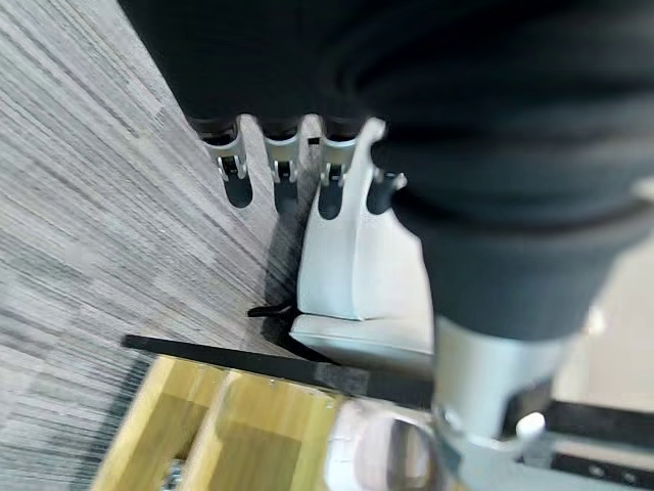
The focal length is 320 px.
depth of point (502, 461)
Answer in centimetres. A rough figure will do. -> 9 centimetres
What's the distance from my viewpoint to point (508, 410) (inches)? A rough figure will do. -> 3 inches
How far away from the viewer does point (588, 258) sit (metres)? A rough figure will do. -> 0.05 metres
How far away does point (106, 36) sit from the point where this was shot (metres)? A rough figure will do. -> 0.56 metres
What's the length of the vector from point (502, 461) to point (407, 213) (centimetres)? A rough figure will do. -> 8 centimetres
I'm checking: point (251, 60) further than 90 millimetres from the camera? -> nope
